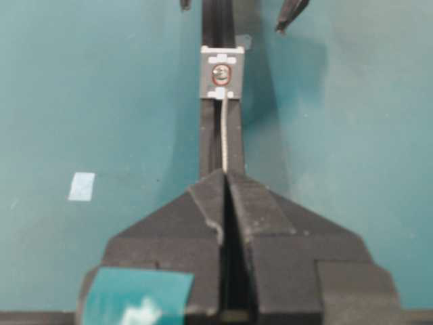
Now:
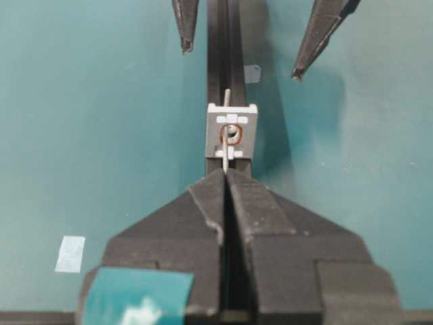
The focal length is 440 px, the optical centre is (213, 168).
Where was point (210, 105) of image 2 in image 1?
[203, 47]
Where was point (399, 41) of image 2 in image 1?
[378, 15]
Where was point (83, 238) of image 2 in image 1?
[93, 174]
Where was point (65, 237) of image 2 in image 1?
[76, 173]
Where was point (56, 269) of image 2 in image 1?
[69, 198]
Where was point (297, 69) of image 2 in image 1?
[280, 22]
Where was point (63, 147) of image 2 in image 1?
[73, 102]
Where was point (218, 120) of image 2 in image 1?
[210, 61]
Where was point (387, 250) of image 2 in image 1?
[361, 185]
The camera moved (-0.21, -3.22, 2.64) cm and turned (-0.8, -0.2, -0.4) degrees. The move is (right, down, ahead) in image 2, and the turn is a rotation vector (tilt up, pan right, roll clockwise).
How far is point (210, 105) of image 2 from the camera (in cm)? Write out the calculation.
In image 1: (203, 47)
Lens distortion: small
Without the rotation = (203, 47) rotated by (0.8, 0.2, 0.4) degrees = (205, 40)
Parallax in y = 40 − 105 = -65 px
Pixels from centre = 40 − 168 = -128 px
Depth = (focal length × move down − pixels from centre × move ahead) ÷ parallax = (440 × (-3.22) − (-128) × 2.64) ÷ (-65) = (-1416.8 − (-337.92)) ÷ (-65) = -1078.88 ÷ (-65) = 16.6 cm
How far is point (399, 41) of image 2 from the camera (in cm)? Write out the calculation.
In image 1: (378, 15)
Lens distortion: small
Without the rotation = (378, 15) rotated by (0.8, 0.2, 0.4) degrees = (382, 9)
Parallax in y = 9 − 41 = -32 px
Pixels from centre = 9 − 168 = -159 px
Depth = (focal length × move down − pixels from centre × move ahead) ÷ parallax = (440 × (-3.22) − (-159) × 2.64) ÷ (-32) = (-1416.8 − (-419.76)) ÷ (-32) = -997.04 ÷ (-32) = 31.2 cm
